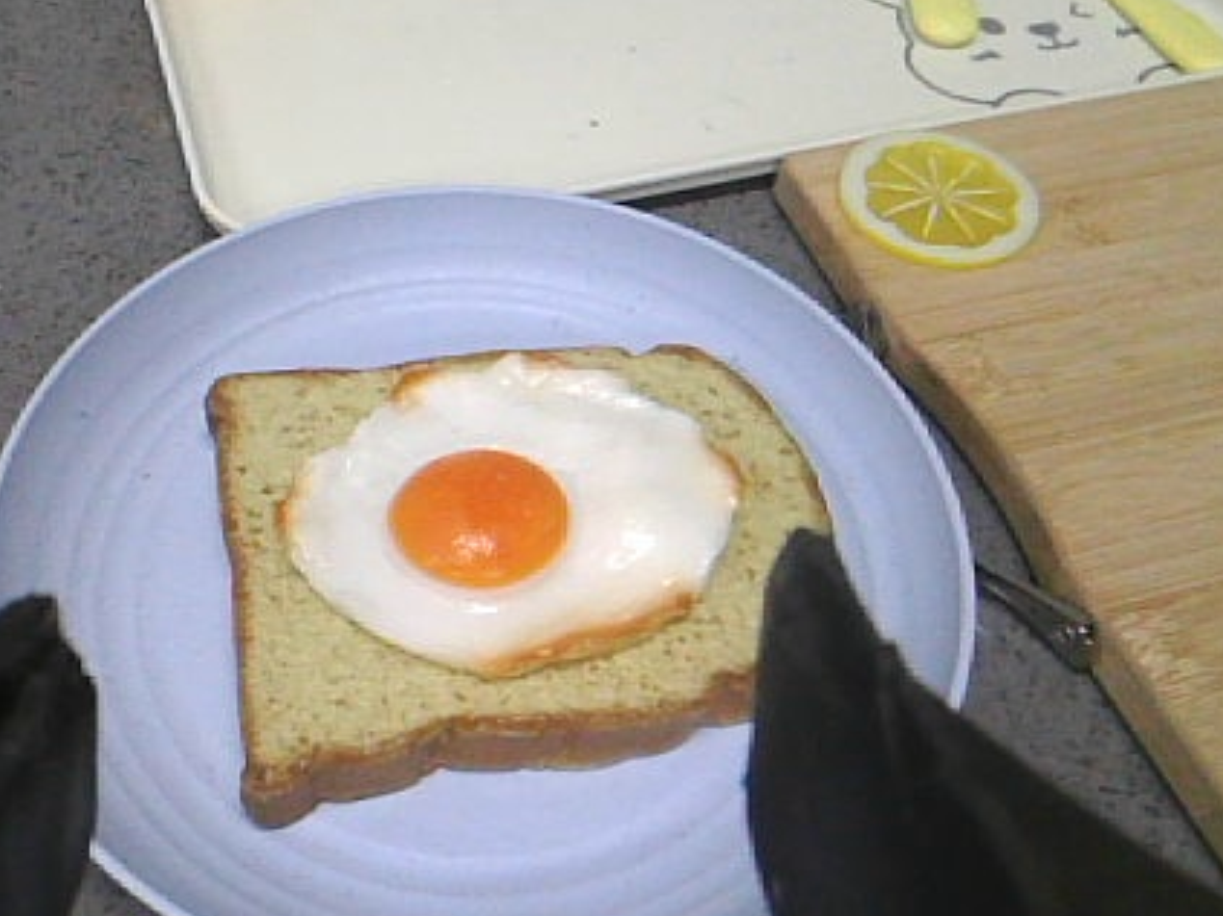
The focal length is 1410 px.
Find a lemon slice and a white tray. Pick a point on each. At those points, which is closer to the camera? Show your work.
Lemon slice: at (943, 200), depth: about 41.6 cm
White tray: at (634, 7), depth: about 51.4 cm
Depths: 41.6 < 51.4
Closer to the camera: lemon slice
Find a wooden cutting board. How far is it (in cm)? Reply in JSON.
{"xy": [1155, 382], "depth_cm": 37.4}
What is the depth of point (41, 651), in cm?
10.1
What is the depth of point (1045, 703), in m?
0.328
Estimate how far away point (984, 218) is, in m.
0.413
